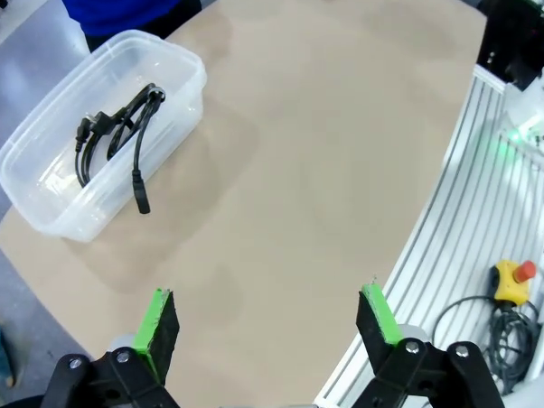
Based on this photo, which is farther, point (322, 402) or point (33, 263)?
point (322, 402)

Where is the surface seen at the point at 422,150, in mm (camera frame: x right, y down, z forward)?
(257, -93, 516)

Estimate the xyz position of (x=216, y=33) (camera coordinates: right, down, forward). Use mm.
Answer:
(-116, -358, 619)

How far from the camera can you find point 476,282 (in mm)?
578

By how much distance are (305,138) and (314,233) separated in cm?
15.8

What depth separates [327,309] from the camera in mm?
421

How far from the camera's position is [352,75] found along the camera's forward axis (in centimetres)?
57.7

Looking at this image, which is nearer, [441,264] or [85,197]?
[85,197]

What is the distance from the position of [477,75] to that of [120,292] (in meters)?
1.057

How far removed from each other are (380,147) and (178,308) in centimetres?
39.9

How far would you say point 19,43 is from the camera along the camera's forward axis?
2040 millimetres

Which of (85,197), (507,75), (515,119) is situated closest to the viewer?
(85,197)

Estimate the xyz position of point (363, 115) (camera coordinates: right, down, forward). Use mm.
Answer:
(159, -153, 540)

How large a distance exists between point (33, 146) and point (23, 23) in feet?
10.485

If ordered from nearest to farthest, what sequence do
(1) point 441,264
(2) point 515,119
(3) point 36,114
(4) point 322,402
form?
1. (3) point 36,114
2. (4) point 322,402
3. (1) point 441,264
4. (2) point 515,119

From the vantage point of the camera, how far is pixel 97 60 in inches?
17.92

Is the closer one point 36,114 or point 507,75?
point 36,114

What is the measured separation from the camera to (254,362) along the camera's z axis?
0.394m

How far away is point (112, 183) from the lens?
38.7cm

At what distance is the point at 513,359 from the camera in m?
0.501

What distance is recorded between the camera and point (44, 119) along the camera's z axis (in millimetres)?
425

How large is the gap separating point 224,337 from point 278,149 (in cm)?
29.2

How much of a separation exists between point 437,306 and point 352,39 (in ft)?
1.872
